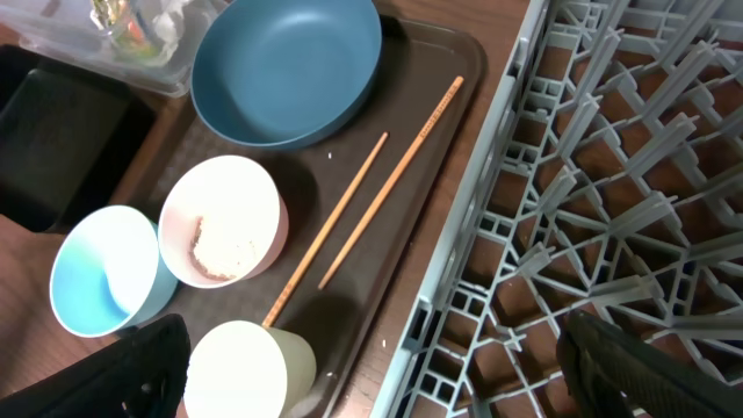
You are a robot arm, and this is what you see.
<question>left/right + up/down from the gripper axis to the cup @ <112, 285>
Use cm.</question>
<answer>The alignment correction needed for the cup @ <112, 285> in the tool frame is 26.4 cm left and 16.0 cm down.</answer>
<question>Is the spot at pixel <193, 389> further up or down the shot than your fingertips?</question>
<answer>The spot at pixel <193, 389> is further down in the shot.</answer>
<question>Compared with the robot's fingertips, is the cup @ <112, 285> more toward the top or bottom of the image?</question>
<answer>The cup @ <112, 285> is closer to the top edge than the robot's fingertips.</answer>
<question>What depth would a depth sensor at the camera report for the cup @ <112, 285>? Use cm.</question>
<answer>From the lens, the cup @ <112, 285> is about 38.3 cm away.</answer>
